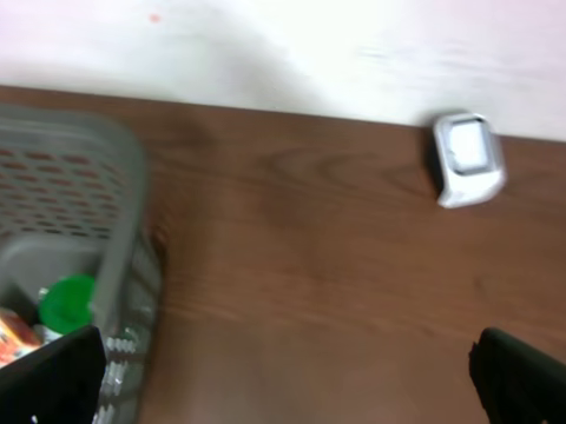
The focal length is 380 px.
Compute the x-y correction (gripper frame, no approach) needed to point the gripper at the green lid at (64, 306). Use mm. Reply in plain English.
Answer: Aligning the claw with the green lid at (64, 306) in gripper coordinates takes 240 mm to the left and 202 mm down.
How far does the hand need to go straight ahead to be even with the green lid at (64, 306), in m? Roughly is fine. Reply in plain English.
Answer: The approach-axis offset between the TCP and the green lid at (64, 306) is 0.25 m.
